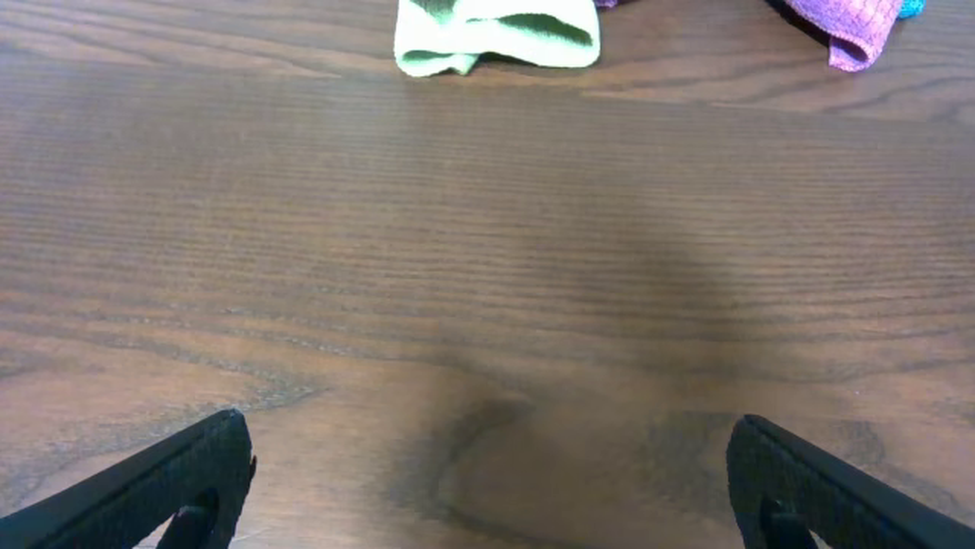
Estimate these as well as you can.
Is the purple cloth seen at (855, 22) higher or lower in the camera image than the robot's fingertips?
higher
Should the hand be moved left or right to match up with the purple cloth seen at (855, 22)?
right
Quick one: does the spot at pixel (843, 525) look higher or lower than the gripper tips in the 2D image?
lower
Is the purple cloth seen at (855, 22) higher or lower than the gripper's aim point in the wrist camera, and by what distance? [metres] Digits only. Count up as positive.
+0.086
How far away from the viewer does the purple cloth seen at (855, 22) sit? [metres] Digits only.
0.290
